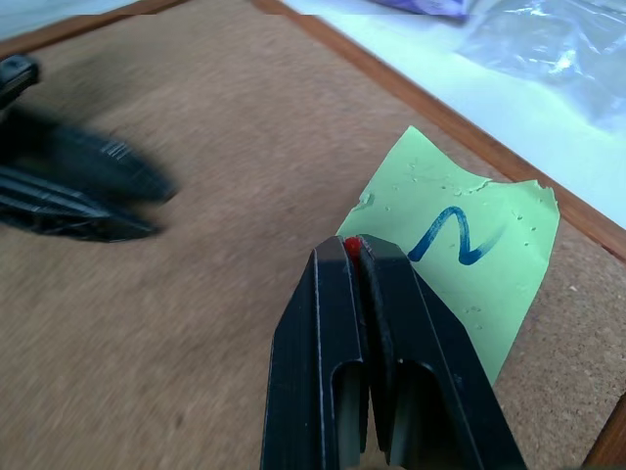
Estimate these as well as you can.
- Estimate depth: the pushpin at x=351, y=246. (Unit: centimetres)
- The pushpin at x=351, y=246 sits about 9.0 cm away.
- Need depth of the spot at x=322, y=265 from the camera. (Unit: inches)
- About 3.0 in.
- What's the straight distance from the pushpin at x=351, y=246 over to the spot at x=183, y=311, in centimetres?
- Somewhere around 10.9 cm.
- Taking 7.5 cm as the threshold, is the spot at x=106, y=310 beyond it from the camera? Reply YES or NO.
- YES
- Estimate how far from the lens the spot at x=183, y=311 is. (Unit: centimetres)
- Close to 17.1 cm.
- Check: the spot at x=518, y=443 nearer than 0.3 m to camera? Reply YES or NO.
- YES
